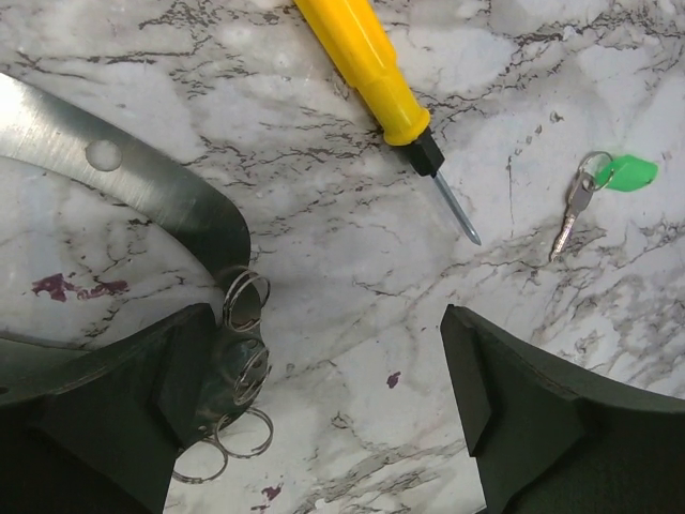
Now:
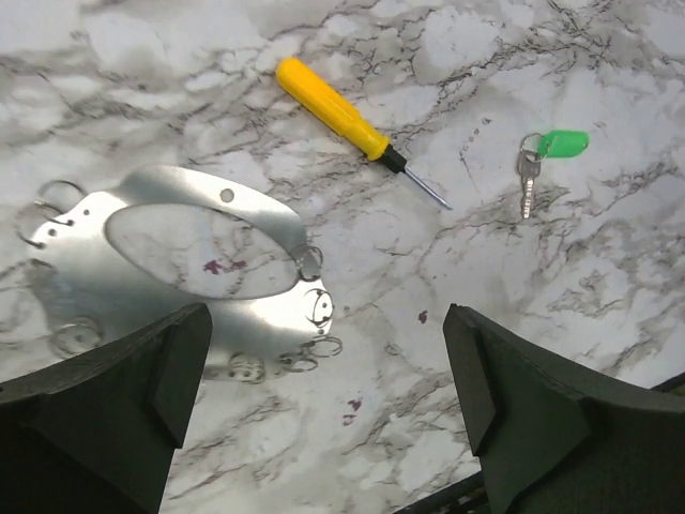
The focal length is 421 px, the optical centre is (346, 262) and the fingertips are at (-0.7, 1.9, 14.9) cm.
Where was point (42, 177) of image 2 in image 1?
out of view
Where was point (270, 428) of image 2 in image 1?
out of view
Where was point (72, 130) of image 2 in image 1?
out of view
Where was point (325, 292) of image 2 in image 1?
[263, 345]
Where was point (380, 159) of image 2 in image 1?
[406, 147]
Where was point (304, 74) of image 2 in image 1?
out of view
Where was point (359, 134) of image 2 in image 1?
[384, 97]
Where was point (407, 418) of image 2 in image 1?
[338, 502]
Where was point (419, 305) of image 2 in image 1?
[392, 365]
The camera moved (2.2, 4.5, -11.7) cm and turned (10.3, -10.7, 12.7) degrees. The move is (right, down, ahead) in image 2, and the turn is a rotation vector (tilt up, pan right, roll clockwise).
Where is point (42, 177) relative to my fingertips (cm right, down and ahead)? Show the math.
In image 1: out of view, so can't triangulate
Depth by eye: about 21.9 cm
Right of the camera: about -16.0 cm
Down from the camera: about -4.5 cm
Offset = (right, down, depth) - fingertips = (-16.0, -4.5, 21.9) - (-0.7, 1.9, 14.9) = (-15.3, -6.4, 7.0) cm
Between the fingers? no
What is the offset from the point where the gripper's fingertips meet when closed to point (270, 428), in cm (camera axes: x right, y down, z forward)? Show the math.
In image 1: out of view, so can't triangulate
Depth by eye: about 27.3 cm
Right of the camera: about -5.0 cm
Down from the camera: about 10.9 cm
Offset = (right, down, depth) - fingertips = (-5.0, 10.9, 27.3) - (-0.7, 1.9, 14.9) = (-4.3, 9.0, 12.4) cm
Between the fingers? no
